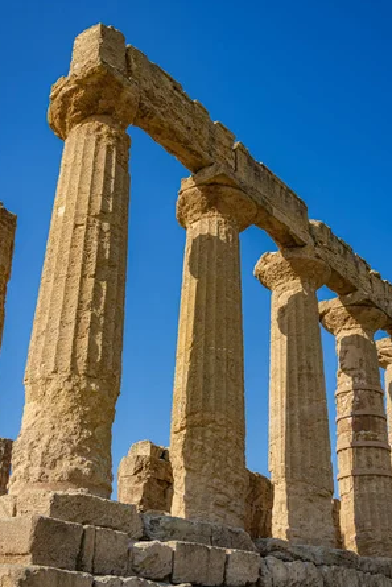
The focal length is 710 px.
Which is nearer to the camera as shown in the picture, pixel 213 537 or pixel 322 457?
pixel 213 537

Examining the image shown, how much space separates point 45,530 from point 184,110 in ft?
27.9

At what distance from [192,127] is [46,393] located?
6313 millimetres

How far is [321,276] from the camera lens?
15446 mm

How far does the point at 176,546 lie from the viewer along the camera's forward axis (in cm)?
777

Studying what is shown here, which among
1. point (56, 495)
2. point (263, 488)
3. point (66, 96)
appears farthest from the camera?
point (263, 488)

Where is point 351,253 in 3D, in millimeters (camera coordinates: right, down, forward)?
(3834, -971, 17588)

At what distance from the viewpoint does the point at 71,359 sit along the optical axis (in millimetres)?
8678

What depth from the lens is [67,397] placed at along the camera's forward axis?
27.7 ft

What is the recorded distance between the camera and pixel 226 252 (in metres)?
12.6

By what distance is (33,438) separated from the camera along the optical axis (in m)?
8.25

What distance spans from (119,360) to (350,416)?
8661 millimetres

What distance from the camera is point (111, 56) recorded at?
1112cm

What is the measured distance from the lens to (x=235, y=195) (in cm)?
1328

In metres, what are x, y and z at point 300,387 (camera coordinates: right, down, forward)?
(2.04, 1.83, 13.87)

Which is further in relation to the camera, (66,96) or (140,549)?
(66,96)

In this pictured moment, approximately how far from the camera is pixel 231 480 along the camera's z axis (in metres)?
10.7

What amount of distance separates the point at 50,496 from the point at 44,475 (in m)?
0.97

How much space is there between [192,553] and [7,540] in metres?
2.36

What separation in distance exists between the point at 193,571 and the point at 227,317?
494 centimetres

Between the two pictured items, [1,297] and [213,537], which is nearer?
[213,537]

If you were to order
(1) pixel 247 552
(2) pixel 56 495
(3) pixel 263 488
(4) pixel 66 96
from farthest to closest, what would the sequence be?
(3) pixel 263 488 → (4) pixel 66 96 → (1) pixel 247 552 → (2) pixel 56 495

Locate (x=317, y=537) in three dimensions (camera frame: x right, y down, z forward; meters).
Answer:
(2.14, 4.30, 12.33)
